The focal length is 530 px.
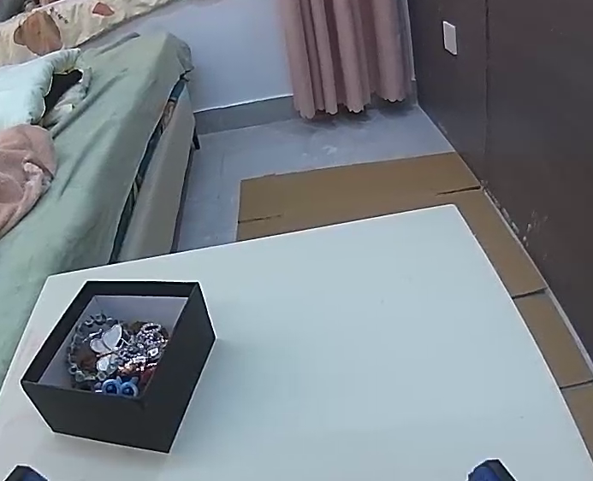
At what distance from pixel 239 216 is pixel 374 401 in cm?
115.0

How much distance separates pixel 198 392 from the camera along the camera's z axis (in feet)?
1.247

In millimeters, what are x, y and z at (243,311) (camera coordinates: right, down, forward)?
(-46, 61, 451)

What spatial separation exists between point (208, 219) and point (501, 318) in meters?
1.172

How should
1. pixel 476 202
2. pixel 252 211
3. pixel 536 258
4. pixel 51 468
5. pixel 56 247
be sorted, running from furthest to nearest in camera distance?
pixel 252 211 > pixel 476 202 > pixel 536 258 > pixel 56 247 > pixel 51 468

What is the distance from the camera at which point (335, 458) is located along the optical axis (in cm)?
31.7

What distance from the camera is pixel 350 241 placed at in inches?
20.10

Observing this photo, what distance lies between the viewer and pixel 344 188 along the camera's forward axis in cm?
151.4

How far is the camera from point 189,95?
1.930 m

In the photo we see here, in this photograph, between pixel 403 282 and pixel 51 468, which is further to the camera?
pixel 403 282

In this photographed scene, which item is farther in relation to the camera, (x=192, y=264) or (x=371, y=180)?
(x=371, y=180)

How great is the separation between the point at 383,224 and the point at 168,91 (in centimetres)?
108.0

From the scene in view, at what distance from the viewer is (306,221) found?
1.395 m

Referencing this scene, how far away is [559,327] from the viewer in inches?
37.65

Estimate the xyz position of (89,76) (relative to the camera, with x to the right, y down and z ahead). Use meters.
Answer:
(-0.521, -0.440, 1.243)

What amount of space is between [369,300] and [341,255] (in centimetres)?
7.0

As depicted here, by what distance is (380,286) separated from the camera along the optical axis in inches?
17.72

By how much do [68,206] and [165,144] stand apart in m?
0.625

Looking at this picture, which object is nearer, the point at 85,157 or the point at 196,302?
the point at 196,302

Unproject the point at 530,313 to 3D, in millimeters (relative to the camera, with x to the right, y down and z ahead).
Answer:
(484, 136, 1001)

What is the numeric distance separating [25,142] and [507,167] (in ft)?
3.438

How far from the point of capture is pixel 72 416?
337 mm

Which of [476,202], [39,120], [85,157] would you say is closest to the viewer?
[85,157]
